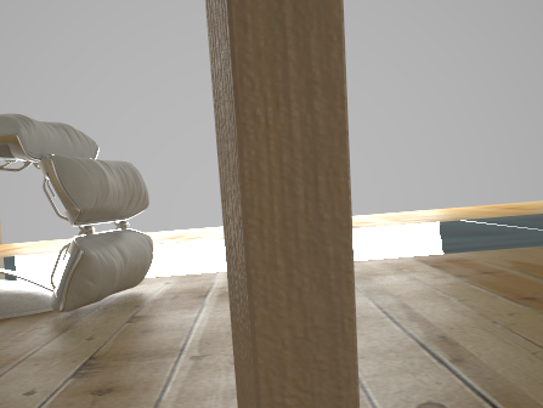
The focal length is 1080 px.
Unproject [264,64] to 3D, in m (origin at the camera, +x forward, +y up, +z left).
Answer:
(0.28, 0.04, 0.00)

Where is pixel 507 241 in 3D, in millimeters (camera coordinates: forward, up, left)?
(3285, -112, -713)

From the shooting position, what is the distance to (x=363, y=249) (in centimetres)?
344

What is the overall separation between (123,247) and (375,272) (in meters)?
0.61

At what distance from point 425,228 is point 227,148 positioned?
14.4 feet

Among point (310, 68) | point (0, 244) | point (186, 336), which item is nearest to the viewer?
point (310, 68)

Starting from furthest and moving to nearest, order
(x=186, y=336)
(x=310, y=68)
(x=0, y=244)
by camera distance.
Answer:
(x=0, y=244) > (x=186, y=336) > (x=310, y=68)

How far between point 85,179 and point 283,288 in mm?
1726

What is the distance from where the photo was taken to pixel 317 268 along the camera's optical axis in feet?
0.96

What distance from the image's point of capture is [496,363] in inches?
44.6

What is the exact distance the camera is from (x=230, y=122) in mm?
294

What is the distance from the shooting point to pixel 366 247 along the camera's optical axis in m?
3.58

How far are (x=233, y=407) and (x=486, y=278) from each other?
1.19 metres

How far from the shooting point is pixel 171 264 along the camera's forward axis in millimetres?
3486

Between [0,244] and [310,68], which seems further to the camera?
[0,244]

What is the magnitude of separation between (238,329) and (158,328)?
1.40 metres

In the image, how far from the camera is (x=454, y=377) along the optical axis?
3.53 ft

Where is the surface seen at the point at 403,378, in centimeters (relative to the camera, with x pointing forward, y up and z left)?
(109, -17, -13)

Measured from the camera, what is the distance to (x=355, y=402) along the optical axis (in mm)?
299

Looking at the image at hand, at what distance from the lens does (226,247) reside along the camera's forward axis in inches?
12.7

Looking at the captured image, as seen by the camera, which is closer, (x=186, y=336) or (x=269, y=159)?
(x=269, y=159)

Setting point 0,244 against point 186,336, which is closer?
point 186,336

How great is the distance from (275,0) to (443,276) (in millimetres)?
1993
